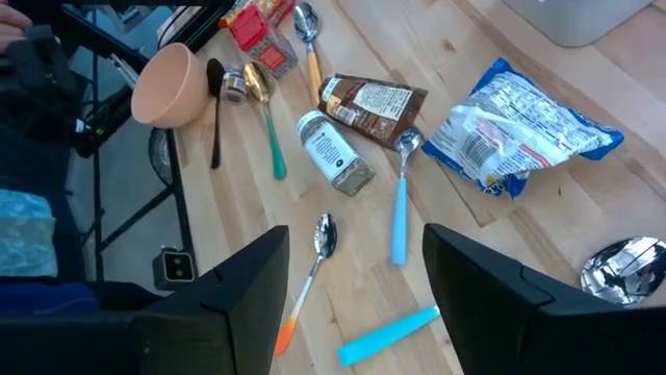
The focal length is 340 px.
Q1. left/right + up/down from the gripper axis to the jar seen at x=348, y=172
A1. It's 0.7 centimetres right and 6.0 centimetres down.

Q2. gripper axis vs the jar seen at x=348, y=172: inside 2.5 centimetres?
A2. No.

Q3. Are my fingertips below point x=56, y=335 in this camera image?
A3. No.

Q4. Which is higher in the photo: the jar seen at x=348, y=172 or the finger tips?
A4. The jar seen at x=348, y=172 is higher in the photo.

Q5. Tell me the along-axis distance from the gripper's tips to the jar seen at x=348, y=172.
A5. 25.0 centimetres from the fingertips.

